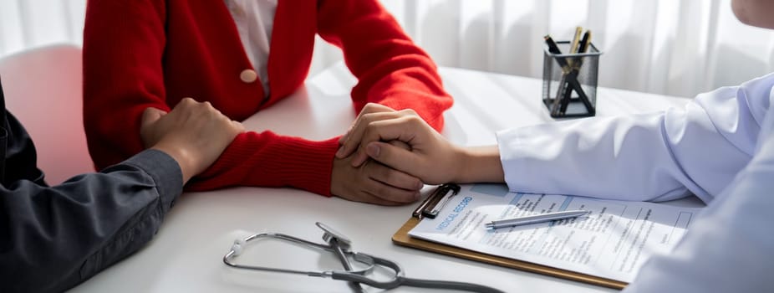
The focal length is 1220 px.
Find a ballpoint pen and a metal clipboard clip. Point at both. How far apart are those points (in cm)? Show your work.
Ballpoint pen: at (535, 218), depth ≈ 141.2 cm
Metal clipboard clip: at (436, 201), depth ≈ 148.2 cm
Offset across the image ≈ 11.3 cm
Depth offset = 148.2 - 141.2 = 7.0 cm
Total distance = sqrt(offset across the image^2 + depth offset^2) = sqrt(11.3^2 + 7.0^2) = 13.3 cm
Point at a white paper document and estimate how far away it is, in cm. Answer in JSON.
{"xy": [559, 239], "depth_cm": 137.4}
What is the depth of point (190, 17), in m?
1.766
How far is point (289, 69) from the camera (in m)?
1.896
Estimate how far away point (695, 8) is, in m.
2.107
